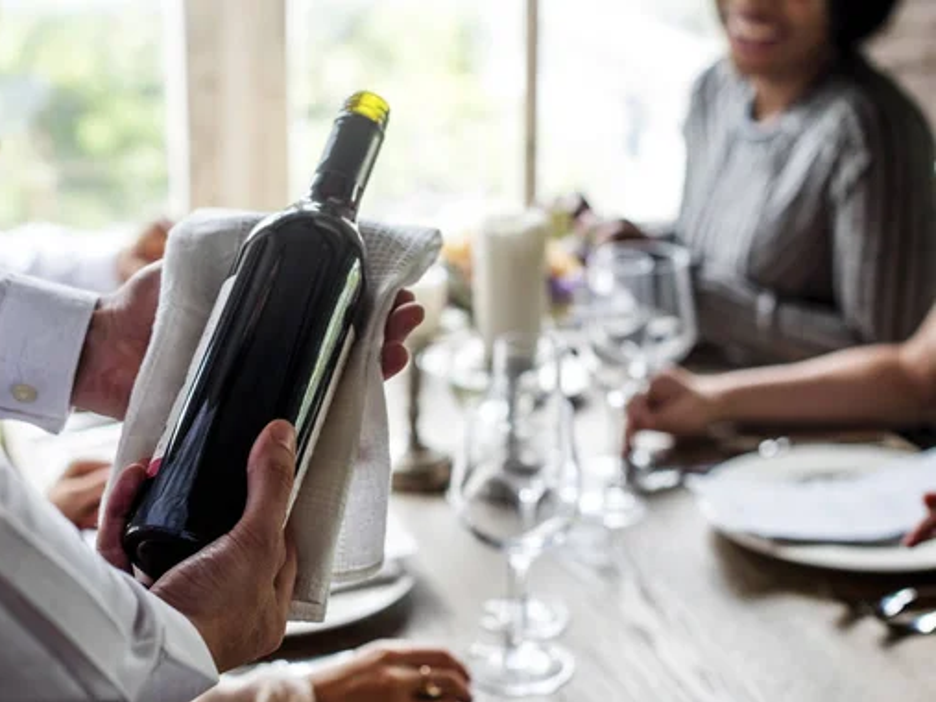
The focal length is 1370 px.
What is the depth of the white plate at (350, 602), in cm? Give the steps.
Endpoints: (286, 627), (412, 588)
True size: about 10.9 cm
Size in pixels = sqrt((412 - 286)^2 + (627 - 588)^2) = 132 px
Distance = focal length * true size / size in pixels = 1370 * 10.9 / 132 = 113.1 cm
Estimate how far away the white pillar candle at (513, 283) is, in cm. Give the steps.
Endpoints: (489, 215), (489, 359)
True size: about 17.6 cm
Size in pixels = 359 - 215 = 144 px
Distance = focal length * true size / size in pixels = 1370 * 17.6 / 144 = 167.4 cm
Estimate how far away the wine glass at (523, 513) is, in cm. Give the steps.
Endpoints: (513, 334), (513, 696)
True size: about 28.9 cm
Size in pixels = 696 - 334 = 362 px
Distance = focal length * true size / size in pixels = 1370 * 28.9 / 362 = 109.4 cm
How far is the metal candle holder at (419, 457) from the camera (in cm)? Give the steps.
Endpoints: (428, 343), (407, 493)
True size: about 16.1 cm
Size in pixels = sqrt((428 - 407)^2 + (493 - 343)^2) = 151 px
Distance = focal length * true size / size in pixels = 1370 * 16.1 / 151 = 146.1 cm
